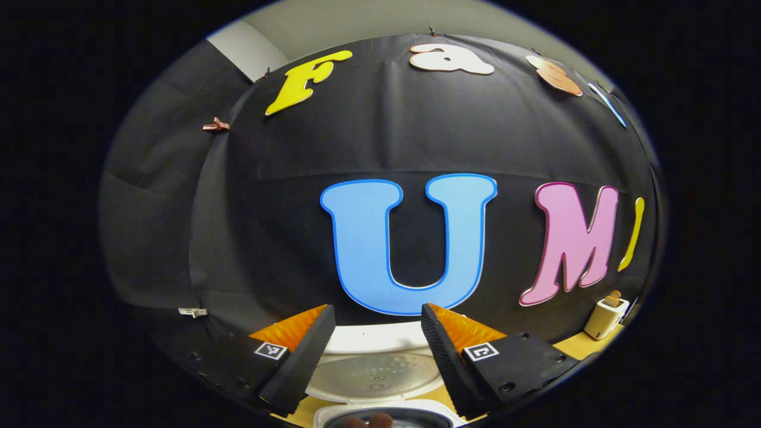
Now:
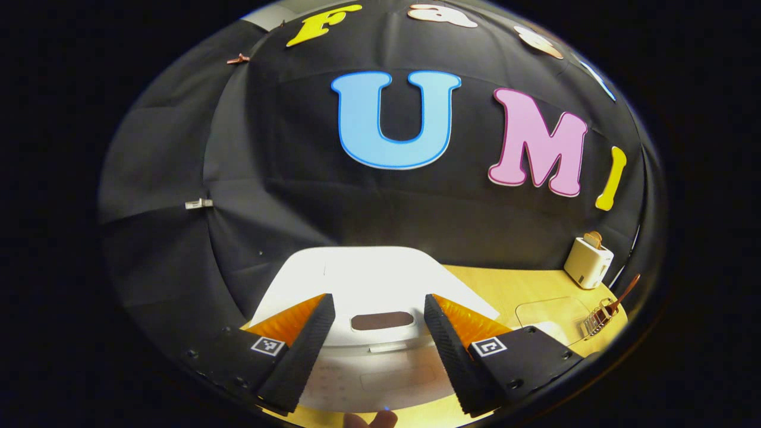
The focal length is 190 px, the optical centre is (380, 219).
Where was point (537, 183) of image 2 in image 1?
[569, 287]
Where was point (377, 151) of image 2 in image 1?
[390, 299]
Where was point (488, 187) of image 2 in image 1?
[517, 310]
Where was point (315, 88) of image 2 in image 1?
[301, 202]
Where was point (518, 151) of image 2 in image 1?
[555, 266]
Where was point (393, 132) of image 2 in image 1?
[408, 275]
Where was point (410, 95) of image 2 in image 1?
[429, 217]
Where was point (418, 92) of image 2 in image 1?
[440, 213]
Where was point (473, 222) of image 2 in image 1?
hidden
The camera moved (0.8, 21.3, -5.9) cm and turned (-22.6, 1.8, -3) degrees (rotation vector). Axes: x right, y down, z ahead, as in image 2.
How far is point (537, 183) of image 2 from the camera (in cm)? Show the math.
Match in image 1: (569, 287)
Lens distortion: too large to triangulate
Depth ≈ 38.1 cm
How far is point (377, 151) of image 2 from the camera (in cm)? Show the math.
Match in image 1: (390, 299)
Lens distortion: too large to triangulate
Depth ≈ 43.4 cm
